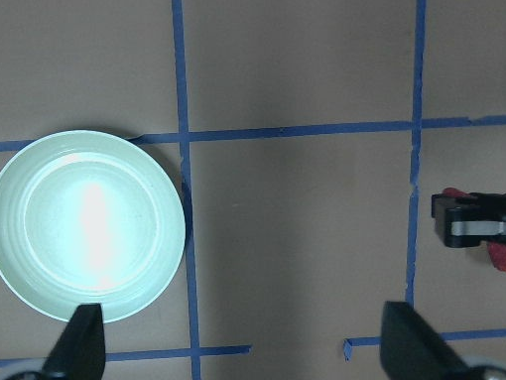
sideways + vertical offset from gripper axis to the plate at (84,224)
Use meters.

0.146m to the left, then 0.049m down

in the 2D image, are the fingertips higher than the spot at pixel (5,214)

no

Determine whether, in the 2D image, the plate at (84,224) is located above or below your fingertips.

above

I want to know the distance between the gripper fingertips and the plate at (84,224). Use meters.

roughly 0.350m

